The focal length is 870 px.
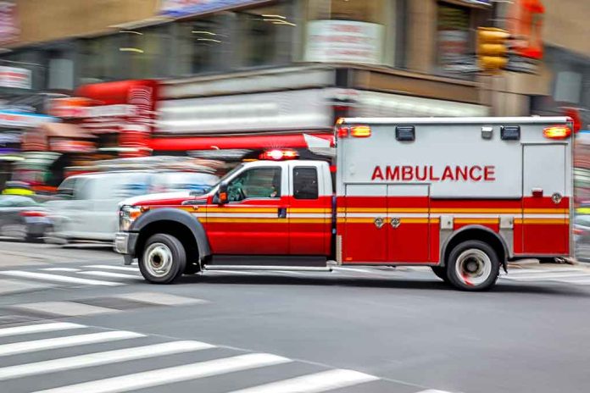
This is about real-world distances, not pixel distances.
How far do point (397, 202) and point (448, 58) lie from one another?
17148mm

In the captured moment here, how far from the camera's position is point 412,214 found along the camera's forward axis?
13633 mm

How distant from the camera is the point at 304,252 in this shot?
542 inches

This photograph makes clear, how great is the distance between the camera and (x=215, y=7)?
102ft

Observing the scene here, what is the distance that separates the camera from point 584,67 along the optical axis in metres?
38.0

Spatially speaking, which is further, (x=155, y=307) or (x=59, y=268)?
(x=59, y=268)

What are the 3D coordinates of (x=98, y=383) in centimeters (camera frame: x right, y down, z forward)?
(-150, 143, 664)

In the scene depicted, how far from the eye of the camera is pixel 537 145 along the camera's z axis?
44.6 feet

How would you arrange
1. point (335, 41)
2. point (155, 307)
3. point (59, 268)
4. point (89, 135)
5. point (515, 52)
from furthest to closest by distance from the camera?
1. point (89, 135)
2. point (335, 41)
3. point (515, 52)
4. point (59, 268)
5. point (155, 307)

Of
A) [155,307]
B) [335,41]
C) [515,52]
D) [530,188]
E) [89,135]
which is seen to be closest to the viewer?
[155,307]

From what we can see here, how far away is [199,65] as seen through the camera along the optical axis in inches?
1272

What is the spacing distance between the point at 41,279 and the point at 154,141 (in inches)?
739

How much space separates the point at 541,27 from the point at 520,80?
2792mm

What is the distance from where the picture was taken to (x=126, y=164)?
70.1 feet

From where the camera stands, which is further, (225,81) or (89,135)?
(89,135)

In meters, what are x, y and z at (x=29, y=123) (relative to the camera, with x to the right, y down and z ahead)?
(-11.71, -3.23, 38.22)

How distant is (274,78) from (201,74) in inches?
170

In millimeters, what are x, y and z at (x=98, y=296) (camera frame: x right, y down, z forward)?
(-2805, 1424, 12398)

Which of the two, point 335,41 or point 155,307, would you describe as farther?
point 335,41

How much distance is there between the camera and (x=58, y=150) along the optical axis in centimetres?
3628

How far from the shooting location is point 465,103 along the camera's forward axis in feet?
97.8

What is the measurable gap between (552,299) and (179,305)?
5842 mm

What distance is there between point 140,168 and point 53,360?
13.8 meters
